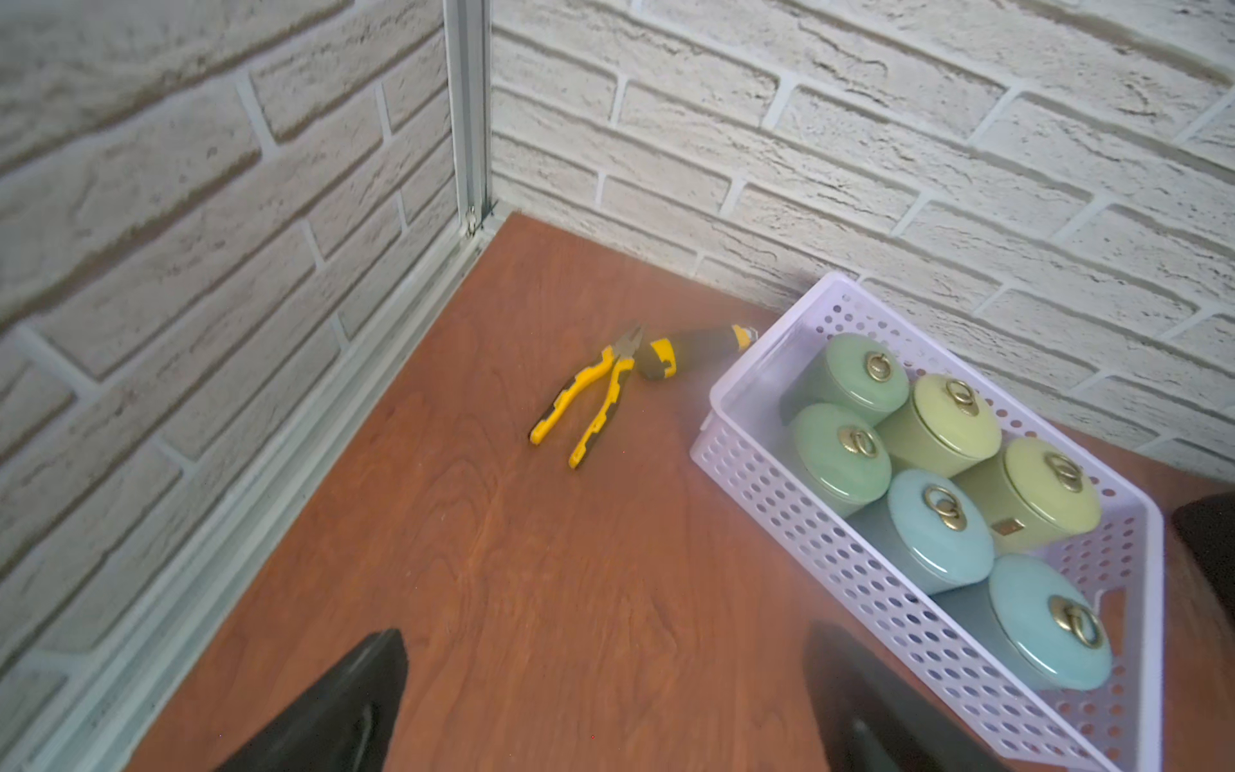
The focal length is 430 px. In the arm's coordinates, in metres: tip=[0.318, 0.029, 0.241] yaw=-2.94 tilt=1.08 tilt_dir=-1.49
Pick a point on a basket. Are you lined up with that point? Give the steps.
Basket: pixel (936, 650)
Where the gripper would land if lowered vertically: (530, 686)
Gap right in the picture ~ 0.282 m
Gap up in the picture ~ 0.019 m
Picture right, in the arm's axes = (cos(yaw), sin(yaw)) = (cos(-2.94), sin(-2.94)) = (-0.980, -0.200)
Picture up, in the arm's axes = (-sin(yaw), cos(yaw)) = (0.200, -0.980)
Move = gap right * picture right + gap up * picture up = 0.282 * (-0.980, -0.200) + 0.019 * (0.200, -0.980) = (-0.273, -0.075) m
Target = tip + move = (0.318, 0.029) + (-0.273, -0.075) = (0.045, -0.046) m
Length of the move = sqrt((-0.273)**2 + (-0.075)**2) = 0.283 m
Lined up (within 0.02 m)? 0.283 >= 0.02, so no
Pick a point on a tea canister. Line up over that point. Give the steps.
Tea canister: pixel (1031, 491)
Where the gripper would land if lowered vertically: (530, 686)
Gap right in the picture ~ 0.378 m
Gap up in the picture ~ 0.120 m
Picture right, in the arm's axes = (cos(yaw), sin(yaw)) = (cos(-2.94), sin(-2.94)) = (-0.980, -0.200)
Picture up, in the arm's axes = (-sin(yaw), cos(yaw)) = (0.200, -0.980)
Move = gap right * picture right + gap up * picture up = 0.378 * (-0.980, -0.200) + 0.120 * (0.200, -0.980) = (-0.346, -0.193) m
Target = tip + move = (0.318, 0.029) + (-0.346, -0.193) = (-0.028, -0.164) m
Length of the move = sqrt((-0.346)**2 + (-0.193)**2) = 0.396 m
Lined up already (within 0.02 m)? 0.396 >= 0.02, so no
